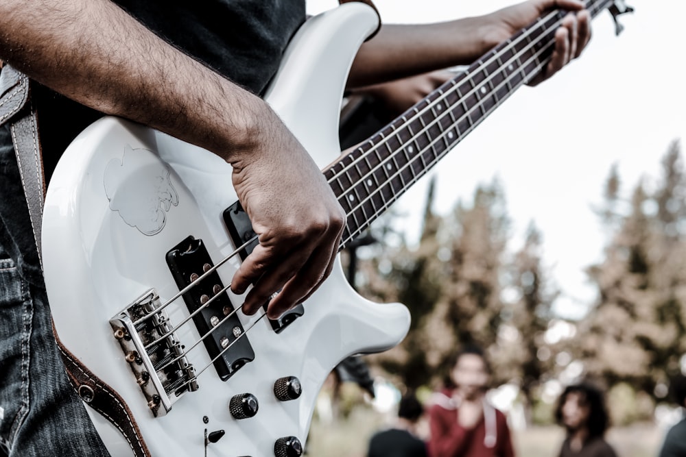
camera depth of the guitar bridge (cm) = 69
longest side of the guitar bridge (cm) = 8
